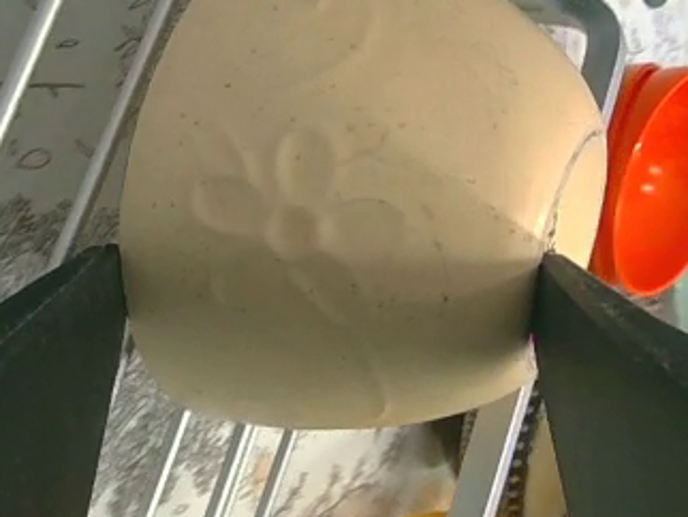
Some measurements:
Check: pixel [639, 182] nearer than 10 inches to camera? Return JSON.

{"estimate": false}

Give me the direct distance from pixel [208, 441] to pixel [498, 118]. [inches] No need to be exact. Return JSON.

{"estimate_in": 7}

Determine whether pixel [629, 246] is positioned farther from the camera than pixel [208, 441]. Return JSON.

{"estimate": true}

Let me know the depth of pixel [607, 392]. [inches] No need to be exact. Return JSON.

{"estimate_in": 4}

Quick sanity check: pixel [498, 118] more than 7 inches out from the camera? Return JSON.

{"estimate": false}

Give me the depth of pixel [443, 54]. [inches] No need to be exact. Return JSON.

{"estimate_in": 5}

